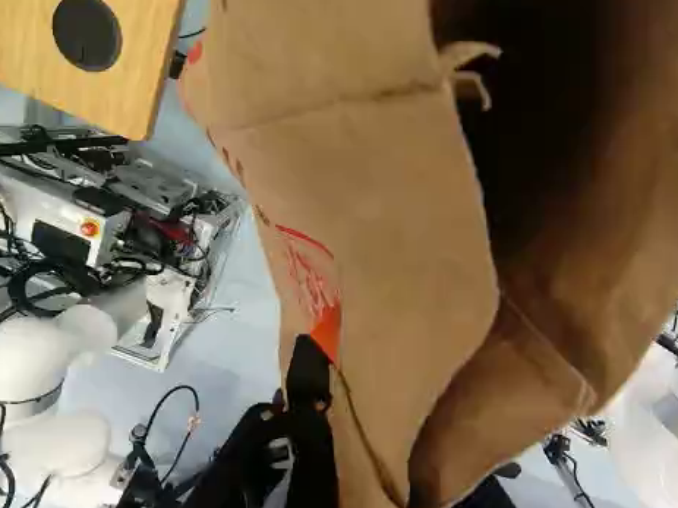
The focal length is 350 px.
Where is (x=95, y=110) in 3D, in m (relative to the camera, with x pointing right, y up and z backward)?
(-0.350, 0.206, -0.513)

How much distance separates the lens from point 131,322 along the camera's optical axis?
2.707 ft

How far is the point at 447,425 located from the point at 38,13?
2.249ft

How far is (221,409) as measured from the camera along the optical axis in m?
1.545

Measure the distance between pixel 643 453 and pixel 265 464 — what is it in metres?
0.549

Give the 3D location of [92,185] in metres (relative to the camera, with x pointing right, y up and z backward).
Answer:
(-0.556, 0.155, -0.803)

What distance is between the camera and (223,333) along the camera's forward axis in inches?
55.78

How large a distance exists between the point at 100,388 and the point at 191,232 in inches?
43.37

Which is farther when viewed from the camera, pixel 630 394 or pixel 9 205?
pixel 9 205

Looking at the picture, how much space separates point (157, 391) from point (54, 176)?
42.32 inches

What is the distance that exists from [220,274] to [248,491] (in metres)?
1.290

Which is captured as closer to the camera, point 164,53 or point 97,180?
point 164,53

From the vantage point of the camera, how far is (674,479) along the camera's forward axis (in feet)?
1.287

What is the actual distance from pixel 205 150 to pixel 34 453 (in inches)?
37.35

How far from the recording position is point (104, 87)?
19.80 inches

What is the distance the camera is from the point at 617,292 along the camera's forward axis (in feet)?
0.221

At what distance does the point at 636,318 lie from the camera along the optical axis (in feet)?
0.217

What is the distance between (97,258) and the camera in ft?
2.621

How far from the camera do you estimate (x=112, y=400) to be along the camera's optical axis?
1.534 meters

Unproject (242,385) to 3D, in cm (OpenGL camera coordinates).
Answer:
(-42.0, -57.2, -150.5)
